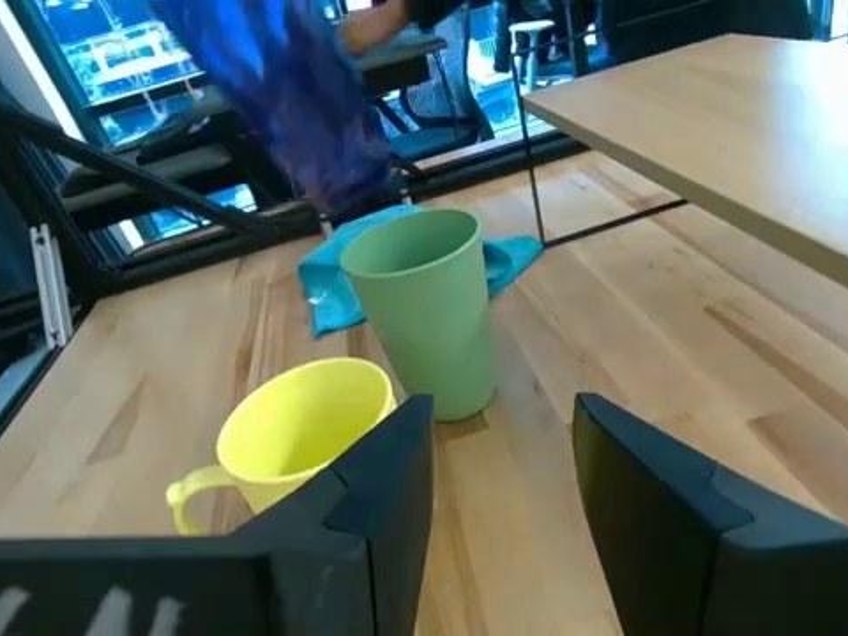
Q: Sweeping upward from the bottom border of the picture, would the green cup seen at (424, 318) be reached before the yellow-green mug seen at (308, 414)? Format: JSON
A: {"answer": "no"}
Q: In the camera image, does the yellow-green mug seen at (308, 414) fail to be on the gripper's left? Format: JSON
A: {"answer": "no"}
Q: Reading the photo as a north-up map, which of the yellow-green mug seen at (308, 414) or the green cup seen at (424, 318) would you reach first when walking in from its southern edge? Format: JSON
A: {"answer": "the yellow-green mug"}
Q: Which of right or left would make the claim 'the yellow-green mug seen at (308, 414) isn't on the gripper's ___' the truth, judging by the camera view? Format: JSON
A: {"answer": "right"}
